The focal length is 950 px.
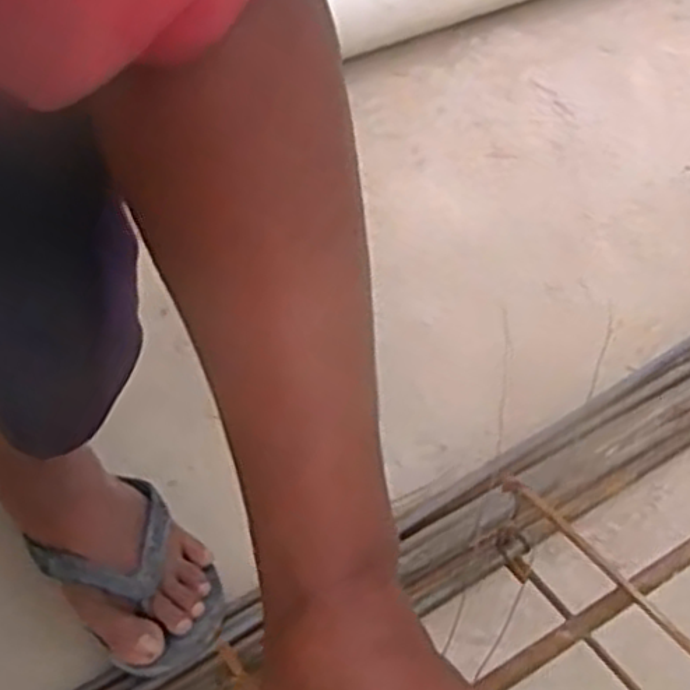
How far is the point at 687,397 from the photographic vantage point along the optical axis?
0.475 m

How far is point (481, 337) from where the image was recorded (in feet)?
2.888

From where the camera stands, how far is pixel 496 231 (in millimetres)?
1016

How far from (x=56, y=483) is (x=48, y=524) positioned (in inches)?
1.15

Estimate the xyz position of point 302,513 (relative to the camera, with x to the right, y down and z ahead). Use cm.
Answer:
(-1.3, 5.3, 29.1)

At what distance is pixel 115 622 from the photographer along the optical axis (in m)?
0.621

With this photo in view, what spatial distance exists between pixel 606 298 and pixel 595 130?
34.4cm

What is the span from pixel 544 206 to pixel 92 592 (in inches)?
26.15

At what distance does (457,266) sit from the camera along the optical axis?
95.4cm

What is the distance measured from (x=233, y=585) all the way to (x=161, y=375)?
0.221 meters

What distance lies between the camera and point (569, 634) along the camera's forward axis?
15.16 inches

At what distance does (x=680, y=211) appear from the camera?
106.4 centimetres

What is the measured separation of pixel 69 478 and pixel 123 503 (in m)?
0.043

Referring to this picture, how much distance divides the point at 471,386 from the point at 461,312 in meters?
0.094

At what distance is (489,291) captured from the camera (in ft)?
3.036

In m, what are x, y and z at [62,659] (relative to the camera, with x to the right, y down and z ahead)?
(-0.195, 0.217, 0.636)

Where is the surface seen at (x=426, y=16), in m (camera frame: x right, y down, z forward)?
(0.111, -0.450, 1.346)

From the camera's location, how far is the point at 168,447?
31.19 inches
